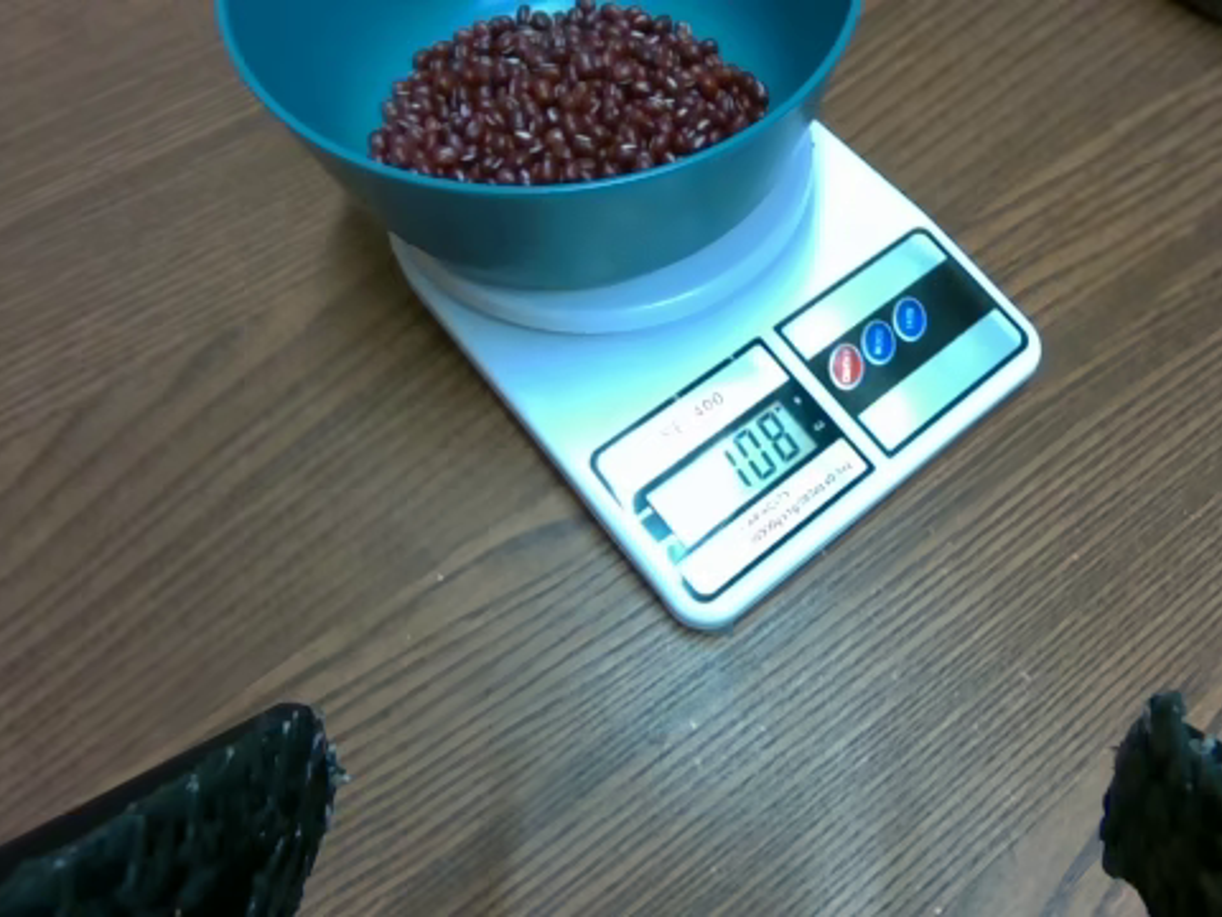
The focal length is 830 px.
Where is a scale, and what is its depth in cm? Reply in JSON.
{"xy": [737, 390], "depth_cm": 25.4}
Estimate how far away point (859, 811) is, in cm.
22.5
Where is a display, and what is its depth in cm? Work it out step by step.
Pixel: (770, 444)
Edges: (666, 521), (798, 421)
Size in pixels = √((798 − 666)² + (521 − 421)²) = 166 px
Actual size ≈ 5.1 cm
Depth = focal length × actual size / size in pixels = 830 × 5.1 / 166 = 25.5 cm
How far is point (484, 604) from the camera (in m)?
0.245
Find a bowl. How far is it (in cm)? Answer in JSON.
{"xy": [543, 238], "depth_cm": 20.0}
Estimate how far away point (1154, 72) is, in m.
0.351
